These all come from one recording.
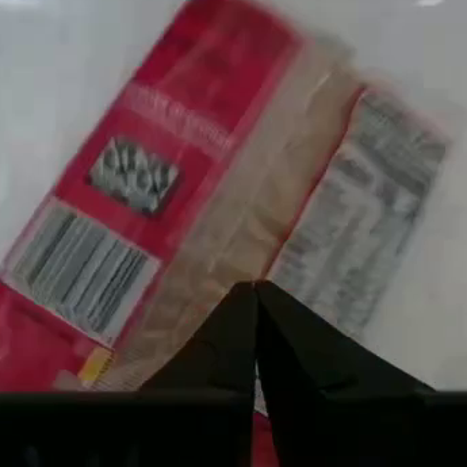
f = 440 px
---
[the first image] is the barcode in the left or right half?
Left
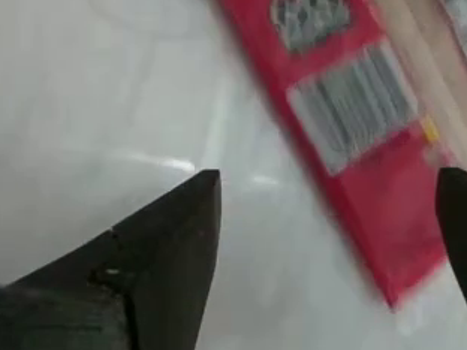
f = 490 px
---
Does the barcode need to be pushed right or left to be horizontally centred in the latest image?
Left
